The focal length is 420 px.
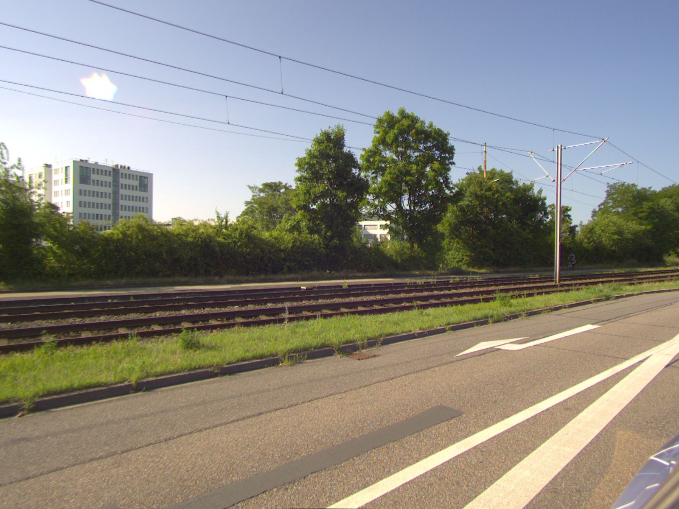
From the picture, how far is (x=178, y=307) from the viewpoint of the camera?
11646 millimetres

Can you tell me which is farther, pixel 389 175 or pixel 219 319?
pixel 389 175

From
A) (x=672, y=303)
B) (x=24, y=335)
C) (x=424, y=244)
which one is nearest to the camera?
(x=24, y=335)

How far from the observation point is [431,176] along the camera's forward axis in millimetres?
28613

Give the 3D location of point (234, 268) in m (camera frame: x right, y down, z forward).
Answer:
(-5.72, 0.74, 22.61)

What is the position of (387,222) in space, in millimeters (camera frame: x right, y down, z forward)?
(3851, -2471, 34235)

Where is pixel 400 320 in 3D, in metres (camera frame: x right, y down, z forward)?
(1.31, 1.36, 9.10)

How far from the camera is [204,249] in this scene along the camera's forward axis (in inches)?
842

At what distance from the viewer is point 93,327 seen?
28.3ft

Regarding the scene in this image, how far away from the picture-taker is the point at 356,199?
91.8ft

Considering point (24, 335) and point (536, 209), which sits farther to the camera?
point (536, 209)

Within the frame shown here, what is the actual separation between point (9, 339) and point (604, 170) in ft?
80.4

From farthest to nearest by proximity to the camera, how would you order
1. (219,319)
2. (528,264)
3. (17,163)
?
1. (528,264)
2. (17,163)
3. (219,319)

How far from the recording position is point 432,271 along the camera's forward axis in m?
31.5

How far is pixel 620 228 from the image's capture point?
54.9 meters

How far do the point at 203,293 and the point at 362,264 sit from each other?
15386 mm

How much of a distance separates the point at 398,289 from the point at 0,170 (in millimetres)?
17182

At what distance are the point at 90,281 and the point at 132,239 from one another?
2.52m

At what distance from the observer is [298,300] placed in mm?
13980

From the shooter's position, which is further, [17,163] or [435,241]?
[435,241]

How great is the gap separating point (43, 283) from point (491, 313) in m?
17.1

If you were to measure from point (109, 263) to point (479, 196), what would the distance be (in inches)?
1101

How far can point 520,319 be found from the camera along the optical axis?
10112 mm
